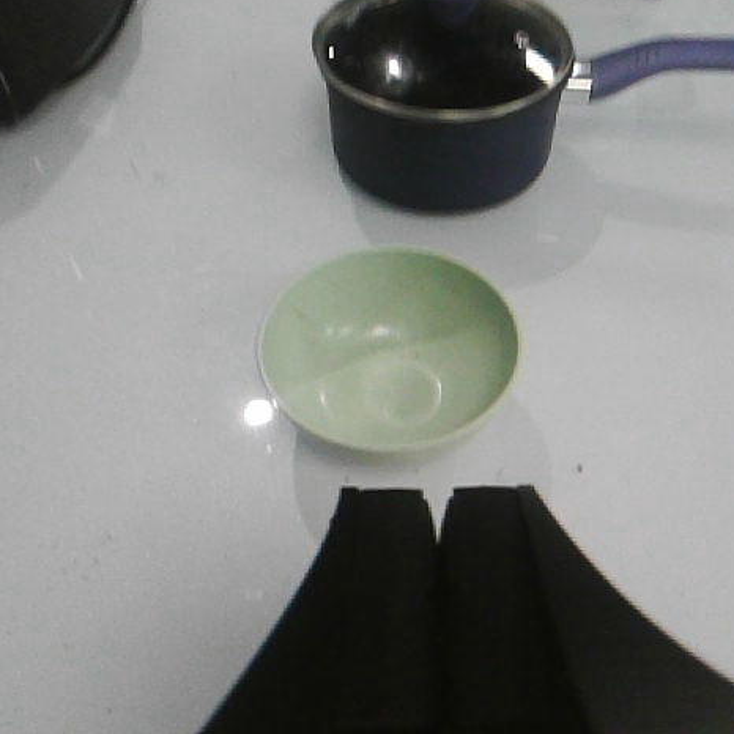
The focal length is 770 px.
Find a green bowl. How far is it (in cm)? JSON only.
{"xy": [388, 348], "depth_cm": 46.7}
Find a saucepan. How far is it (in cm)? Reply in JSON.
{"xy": [448, 73], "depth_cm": 50.4}
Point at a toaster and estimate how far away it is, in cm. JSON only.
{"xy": [7, 40], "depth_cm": 53.6}
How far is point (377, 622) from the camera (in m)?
0.084
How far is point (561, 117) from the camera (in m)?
0.614
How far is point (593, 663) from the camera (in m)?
0.077
